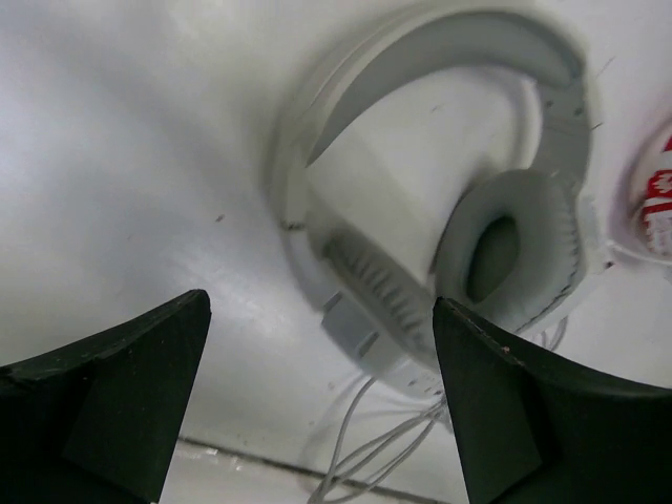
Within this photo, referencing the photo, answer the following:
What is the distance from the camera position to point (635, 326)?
0.477m

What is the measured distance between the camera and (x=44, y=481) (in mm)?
70

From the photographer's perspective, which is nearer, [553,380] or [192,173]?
[553,380]

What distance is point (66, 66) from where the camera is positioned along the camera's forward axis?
16.3 cm

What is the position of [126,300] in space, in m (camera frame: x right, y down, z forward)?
(-0.113, 0.024, 0.221)

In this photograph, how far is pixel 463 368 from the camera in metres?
0.113

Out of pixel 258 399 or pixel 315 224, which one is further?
pixel 258 399

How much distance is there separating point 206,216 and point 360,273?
8.7 centimetres

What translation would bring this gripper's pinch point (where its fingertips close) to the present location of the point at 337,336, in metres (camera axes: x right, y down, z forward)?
(0.007, 0.023, 0.052)

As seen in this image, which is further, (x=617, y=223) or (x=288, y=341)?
(x=617, y=223)

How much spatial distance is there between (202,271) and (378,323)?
105 millimetres

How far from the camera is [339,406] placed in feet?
1.103

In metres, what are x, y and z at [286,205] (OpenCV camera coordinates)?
(-0.021, -0.021, 0.176)

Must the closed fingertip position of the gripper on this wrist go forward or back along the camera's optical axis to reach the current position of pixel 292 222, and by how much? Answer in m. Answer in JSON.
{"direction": "forward", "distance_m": 0.030}

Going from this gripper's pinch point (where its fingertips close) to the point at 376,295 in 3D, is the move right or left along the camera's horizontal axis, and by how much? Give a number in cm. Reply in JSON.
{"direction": "right", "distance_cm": 2.5}

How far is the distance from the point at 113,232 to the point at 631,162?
0.373 meters

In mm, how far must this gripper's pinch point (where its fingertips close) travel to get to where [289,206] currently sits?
48

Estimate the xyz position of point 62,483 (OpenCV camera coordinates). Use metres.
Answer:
(-0.049, 0.041, 0.074)

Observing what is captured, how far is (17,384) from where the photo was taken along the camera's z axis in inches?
2.64

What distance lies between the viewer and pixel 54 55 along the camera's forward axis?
159 millimetres

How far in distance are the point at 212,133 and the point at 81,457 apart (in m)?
0.154

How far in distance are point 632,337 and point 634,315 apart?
0.044 metres

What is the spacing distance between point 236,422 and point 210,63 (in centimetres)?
23.9

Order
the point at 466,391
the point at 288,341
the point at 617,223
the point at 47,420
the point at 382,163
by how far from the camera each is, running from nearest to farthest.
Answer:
the point at 47,420, the point at 466,391, the point at 382,163, the point at 288,341, the point at 617,223

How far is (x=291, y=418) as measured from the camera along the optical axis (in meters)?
0.321

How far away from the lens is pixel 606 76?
0.273 meters

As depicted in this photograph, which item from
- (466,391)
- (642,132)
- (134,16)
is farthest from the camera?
(642,132)
